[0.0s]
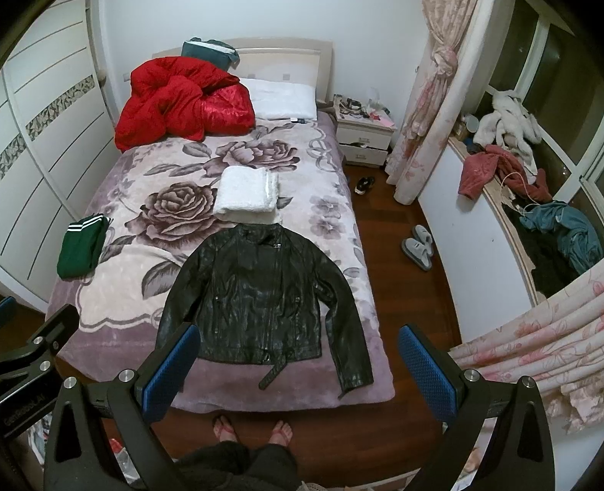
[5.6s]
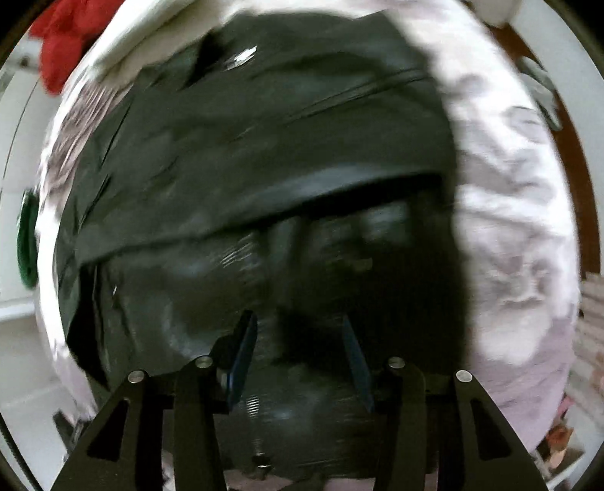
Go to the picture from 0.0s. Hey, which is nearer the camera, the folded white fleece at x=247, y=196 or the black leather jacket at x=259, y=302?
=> black leather jacket
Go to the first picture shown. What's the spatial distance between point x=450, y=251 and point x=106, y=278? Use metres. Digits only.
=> 1.689
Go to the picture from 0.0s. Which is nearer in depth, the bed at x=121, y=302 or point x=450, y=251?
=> bed at x=121, y=302
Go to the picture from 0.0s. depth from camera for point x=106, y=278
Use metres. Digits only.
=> 0.571
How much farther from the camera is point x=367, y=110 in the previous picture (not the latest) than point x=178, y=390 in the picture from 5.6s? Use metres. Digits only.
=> 1.496
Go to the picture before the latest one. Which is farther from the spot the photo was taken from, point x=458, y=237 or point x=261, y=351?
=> point x=458, y=237
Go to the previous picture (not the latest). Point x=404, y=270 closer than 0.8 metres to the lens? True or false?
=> False
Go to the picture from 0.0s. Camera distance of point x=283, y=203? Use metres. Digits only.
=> 0.844
